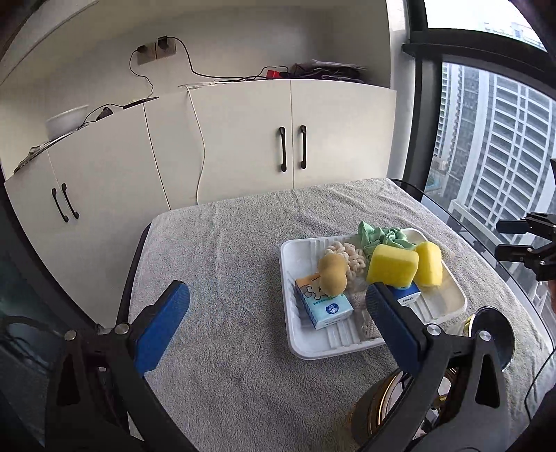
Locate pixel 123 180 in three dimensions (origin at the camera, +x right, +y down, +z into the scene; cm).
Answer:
(-43.6, -11.8, 49.1)

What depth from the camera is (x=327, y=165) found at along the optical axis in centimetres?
64.6

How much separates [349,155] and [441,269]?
1.594 feet

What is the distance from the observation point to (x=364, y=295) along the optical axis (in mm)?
264

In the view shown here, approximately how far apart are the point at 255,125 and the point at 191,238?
329mm

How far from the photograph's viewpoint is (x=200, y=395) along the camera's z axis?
0.585ft

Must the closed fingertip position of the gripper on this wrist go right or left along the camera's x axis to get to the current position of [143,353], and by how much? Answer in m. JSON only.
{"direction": "left", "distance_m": 0.050}

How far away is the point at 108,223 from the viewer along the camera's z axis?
0.54m

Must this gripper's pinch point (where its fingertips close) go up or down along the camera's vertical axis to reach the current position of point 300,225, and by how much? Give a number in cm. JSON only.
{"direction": "up", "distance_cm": 2.7}

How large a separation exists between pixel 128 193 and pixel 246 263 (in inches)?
17.43

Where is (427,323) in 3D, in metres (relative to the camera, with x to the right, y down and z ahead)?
(0.218, 0.147, 0.227)

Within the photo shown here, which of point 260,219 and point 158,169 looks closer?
point 260,219

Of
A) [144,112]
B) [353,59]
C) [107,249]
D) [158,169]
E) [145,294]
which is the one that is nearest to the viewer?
[145,294]

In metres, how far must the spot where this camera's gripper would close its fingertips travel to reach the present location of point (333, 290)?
0.14

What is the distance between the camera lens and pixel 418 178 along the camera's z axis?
0.69 metres

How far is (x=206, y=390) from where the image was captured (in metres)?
0.18

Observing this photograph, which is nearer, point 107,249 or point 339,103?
point 339,103

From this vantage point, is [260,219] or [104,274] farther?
[104,274]

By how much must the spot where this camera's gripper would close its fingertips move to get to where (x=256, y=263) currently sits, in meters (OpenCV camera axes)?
(-0.033, 0.035, 0.227)

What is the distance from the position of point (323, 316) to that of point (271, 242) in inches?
7.42

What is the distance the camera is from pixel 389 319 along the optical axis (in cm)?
8.1

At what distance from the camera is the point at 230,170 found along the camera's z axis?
57.5cm

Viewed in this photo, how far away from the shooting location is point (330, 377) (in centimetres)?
19.6

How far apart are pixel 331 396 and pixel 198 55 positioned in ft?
3.53

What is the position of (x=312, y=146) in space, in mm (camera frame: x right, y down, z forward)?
(106, -220, 598)

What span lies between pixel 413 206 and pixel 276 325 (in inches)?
17.61

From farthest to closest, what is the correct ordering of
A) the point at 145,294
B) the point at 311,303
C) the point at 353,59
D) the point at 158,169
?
the point at 353,59
the point at 158,169
the point at 145,294
the point at 311,303
